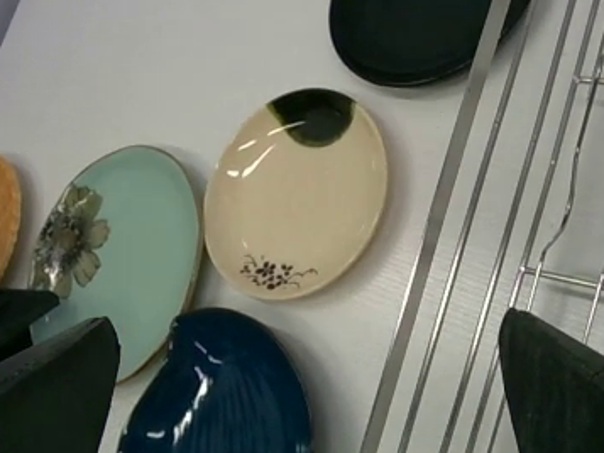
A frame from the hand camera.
**Can you measure the spot at pixel (508, 360) to the spot at pixel (210, 354)?
a. 8.5 inches
b. 12.8 inches**
b. 12.8 inches

**Estimate how far from the lens the spot at pixel (242, 176) is.
a. 20.0 inches
b. 10.9 inches
c. 6.0 inches
d. 3.3 inches**
a. 20.0 inches

**Where along the depth axis is the spot at pixel (159, 7), counting from the camera?
a. 246.5 inches
b. 114.5 inches
c. 53.2 inches
d. 24.7 inches**
d. 24.7 inches

**Relative to the camera, is the spot at pixel (210, 354) nearer than the spot at pixel (181, 237)?
a. No
b. Yes**
b. Yes

**The spot at pixel (73, 34) or the spot at pixel (163, 112), which one's closer?
a. the spot at pixel (73, 34)
b. the spot at pixel (163, 112)**
b. the spot at pixel (163, 112)

**Does the spot at pixel (508, 360) sit beyond the 8 inches mark from the camera?
a. No
b. Yes**
a. No

**what's the real distance the spot at pixel (181, 237) to the spot at pixel (242, 176)
a. 2.7 inches
b. 1.4 inches**
a. 2.7 inches

